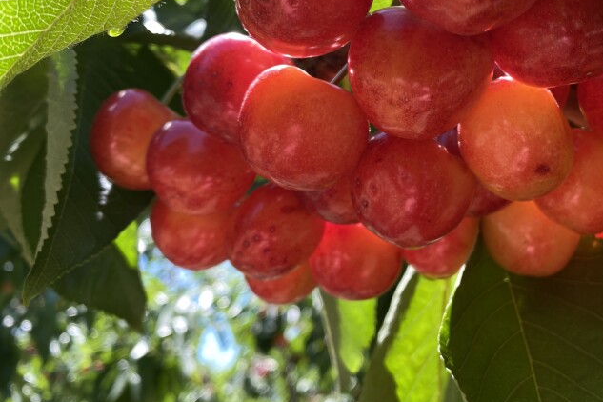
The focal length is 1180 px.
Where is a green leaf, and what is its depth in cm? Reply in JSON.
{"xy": [82, 178], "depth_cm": 23.9}
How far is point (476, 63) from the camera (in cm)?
18.0
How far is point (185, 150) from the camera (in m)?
0.219
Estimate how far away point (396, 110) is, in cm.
17.9
